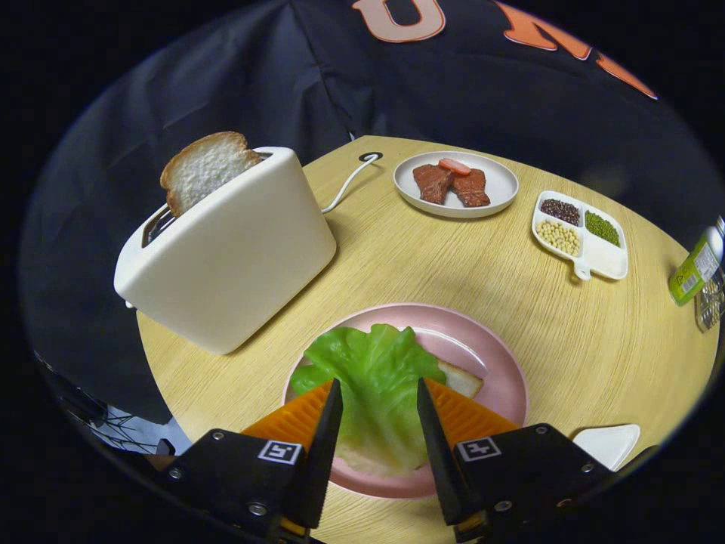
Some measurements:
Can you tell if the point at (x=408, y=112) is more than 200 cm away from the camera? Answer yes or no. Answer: no
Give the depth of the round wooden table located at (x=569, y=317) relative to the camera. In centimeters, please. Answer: 19.1
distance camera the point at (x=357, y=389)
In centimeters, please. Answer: 16.2
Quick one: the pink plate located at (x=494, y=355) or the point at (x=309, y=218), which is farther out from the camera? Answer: point at (x=309, y=218)
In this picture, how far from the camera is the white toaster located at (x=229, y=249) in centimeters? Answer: 18.8
